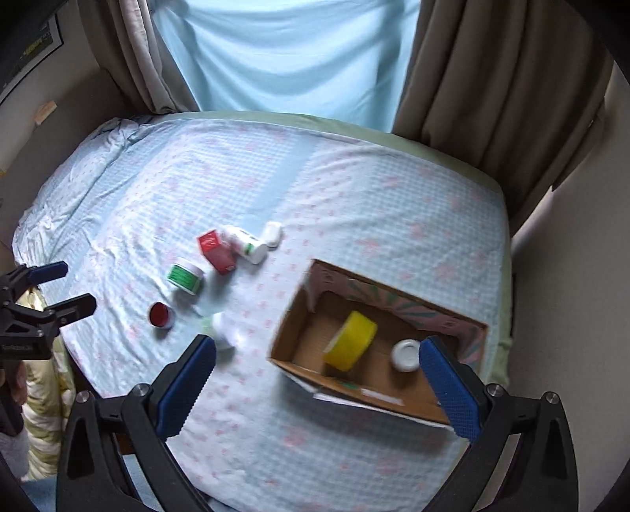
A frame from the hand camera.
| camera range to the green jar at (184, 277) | 40.5 cm |
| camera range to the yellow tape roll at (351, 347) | 31.7 cm |
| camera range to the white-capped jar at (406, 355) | 33.9 cm |
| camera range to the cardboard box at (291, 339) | 36.9 cm |
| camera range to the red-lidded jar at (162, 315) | 40.4 cm |
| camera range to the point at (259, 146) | 60.7 cm |
